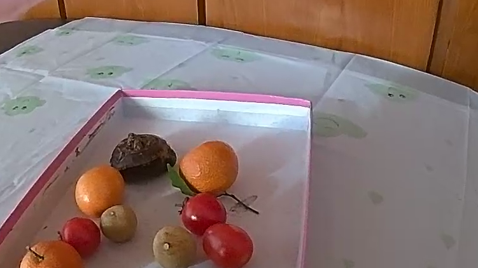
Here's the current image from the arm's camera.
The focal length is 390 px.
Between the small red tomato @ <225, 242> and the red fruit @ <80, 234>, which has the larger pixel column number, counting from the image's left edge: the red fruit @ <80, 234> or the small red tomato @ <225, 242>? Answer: the small red tomato
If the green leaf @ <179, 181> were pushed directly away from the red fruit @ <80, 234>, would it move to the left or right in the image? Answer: right
